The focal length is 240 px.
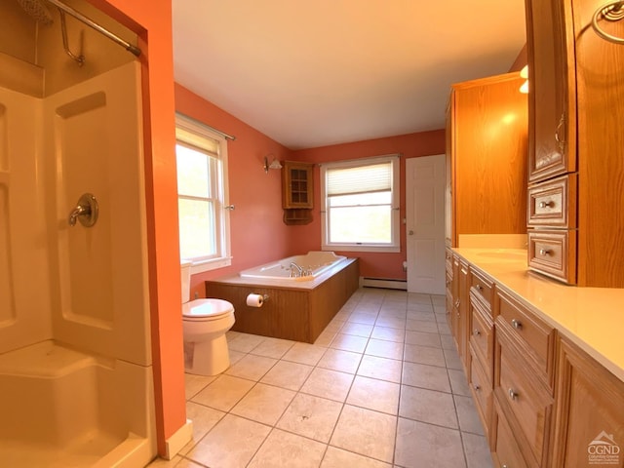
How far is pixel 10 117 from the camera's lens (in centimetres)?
126

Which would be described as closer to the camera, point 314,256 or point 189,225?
point 189,225

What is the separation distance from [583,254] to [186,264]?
2.22 metres

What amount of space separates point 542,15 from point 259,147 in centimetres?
297

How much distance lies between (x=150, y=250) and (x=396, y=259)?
11.2ft

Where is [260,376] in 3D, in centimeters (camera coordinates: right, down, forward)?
(-36, 100, 171)

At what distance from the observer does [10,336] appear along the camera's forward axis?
126cm

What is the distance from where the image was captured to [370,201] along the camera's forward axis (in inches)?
154

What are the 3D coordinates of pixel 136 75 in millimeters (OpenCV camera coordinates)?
(-737, -667, 1024)

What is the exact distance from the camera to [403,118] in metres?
3.10

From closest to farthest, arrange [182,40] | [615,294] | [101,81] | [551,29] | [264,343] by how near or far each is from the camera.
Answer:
[615,294] < [551,29] < [101,81] < [182,40] < [264,343]

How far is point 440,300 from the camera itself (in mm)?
3184

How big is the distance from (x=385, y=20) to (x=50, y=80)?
2.00m

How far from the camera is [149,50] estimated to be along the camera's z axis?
102cm

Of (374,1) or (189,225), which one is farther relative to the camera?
(189,225)

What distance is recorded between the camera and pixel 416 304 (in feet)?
10.1

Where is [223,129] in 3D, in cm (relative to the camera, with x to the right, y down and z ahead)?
(-100, -119, 277)

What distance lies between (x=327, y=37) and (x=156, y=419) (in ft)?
8.06

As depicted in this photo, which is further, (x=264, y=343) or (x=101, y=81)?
(x=264, y=343)

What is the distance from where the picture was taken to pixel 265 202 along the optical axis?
3539mm

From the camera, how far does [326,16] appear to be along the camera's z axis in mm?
1544

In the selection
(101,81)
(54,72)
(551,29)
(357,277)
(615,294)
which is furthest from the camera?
(357,277)

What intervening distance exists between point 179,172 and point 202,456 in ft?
7.18
